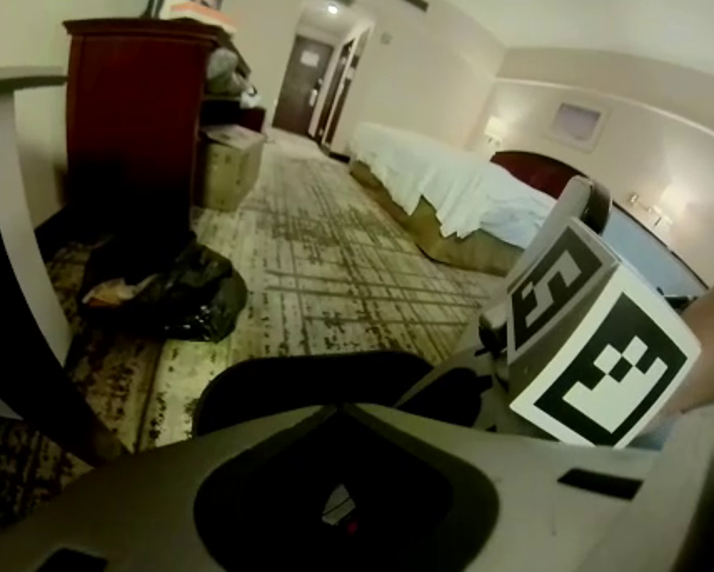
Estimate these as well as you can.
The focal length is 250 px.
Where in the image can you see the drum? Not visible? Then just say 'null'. null
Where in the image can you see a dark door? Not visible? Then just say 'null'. 302,84
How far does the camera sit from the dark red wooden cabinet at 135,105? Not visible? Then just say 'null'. The z-distance from the camera to the dark red wooden cabinet at 135,105 is 42.3 centimetres.
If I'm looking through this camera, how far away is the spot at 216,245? The estimated depth of the spot at 216,245 from the camera is 83.7 centimetres.
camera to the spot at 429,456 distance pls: The camera depth at the spot at 429,456 is 6.7 centimetres.
